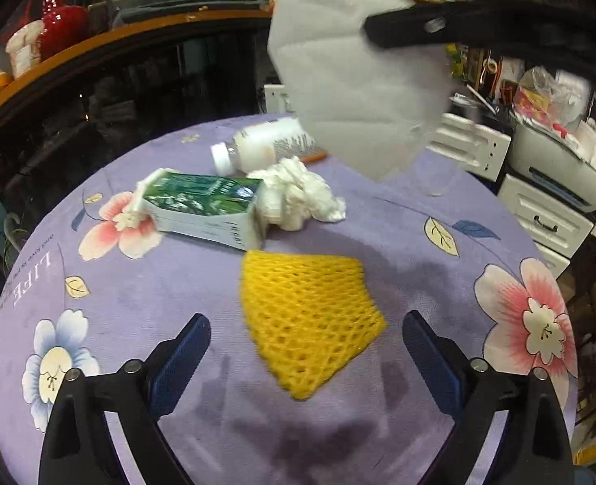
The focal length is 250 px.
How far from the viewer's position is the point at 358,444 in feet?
0.338

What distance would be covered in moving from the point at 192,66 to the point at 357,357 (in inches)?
74.21

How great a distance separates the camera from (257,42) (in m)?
0.982

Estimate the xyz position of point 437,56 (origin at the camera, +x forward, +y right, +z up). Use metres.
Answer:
(0.077, 0.063, 0.086)

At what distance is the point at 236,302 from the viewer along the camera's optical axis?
0.175 meters

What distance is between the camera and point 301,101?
0.140 metres

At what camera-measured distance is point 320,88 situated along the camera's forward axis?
124 mm

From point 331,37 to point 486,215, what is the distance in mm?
255

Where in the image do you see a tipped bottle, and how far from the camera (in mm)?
(265, 144), 258 mm

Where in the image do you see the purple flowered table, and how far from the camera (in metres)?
(428,256), 0.195 metres

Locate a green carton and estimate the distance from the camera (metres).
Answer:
(208, 212), 0.182 metres

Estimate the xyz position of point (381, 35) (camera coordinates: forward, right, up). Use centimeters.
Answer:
(7.9, 3.6, 9.3)

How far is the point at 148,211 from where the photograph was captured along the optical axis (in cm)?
21.1

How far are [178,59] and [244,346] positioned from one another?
197.1cm

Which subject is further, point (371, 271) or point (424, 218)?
point (424, 218)

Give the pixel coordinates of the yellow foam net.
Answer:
(310, 321)

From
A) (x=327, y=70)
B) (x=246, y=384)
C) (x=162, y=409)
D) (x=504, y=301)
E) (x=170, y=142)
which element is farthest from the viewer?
(x=170, y=142)

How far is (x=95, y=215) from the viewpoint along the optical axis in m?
0.268

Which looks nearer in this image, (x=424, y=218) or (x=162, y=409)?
(x=162, y=409)

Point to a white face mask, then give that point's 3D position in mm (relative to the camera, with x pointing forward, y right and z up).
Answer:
(355,81), at (109, 29, 84)

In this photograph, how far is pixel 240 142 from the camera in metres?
0.255

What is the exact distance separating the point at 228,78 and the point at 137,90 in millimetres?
881
